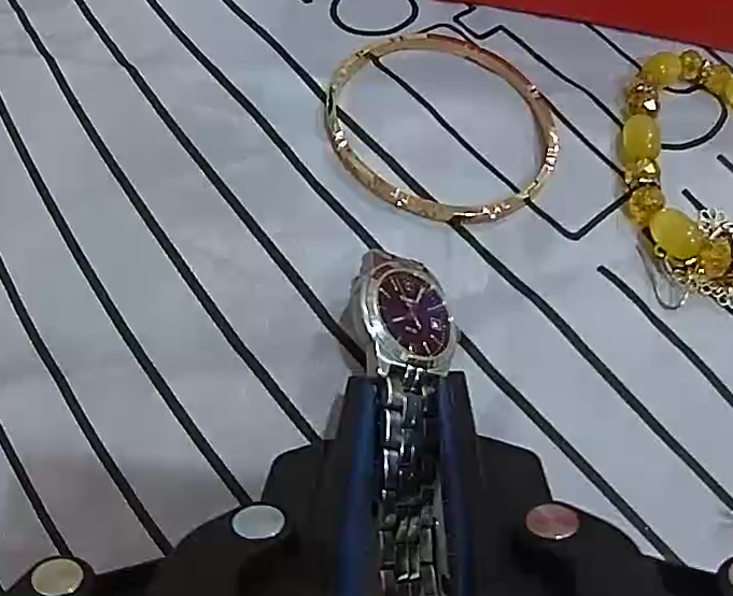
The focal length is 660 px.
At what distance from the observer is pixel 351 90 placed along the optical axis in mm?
168

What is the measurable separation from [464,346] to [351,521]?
0.066 meters

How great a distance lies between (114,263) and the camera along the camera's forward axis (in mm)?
144

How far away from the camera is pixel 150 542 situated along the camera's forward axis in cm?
11.8

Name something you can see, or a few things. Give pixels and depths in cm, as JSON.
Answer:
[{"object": "watch", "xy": [410, 386], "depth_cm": 11.8}]

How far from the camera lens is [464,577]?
0.234 feet

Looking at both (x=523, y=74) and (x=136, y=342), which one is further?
(x=523, y=74)

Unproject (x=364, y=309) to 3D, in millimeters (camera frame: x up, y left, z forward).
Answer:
(-2, 0, 127)

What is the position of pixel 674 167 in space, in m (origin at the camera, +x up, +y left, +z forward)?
(0.034, -0.082, 0.160)

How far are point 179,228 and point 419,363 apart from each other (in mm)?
65

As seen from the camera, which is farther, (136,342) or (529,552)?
(136,342)

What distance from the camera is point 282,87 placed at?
0.551ft

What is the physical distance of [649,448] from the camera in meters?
0.128

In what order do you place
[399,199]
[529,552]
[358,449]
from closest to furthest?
[529,552]
[358,449]
[399,199]

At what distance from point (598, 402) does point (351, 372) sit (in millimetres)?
52

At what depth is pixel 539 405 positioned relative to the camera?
133mm

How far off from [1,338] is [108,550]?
0.054 metres

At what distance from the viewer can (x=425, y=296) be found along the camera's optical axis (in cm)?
13.2
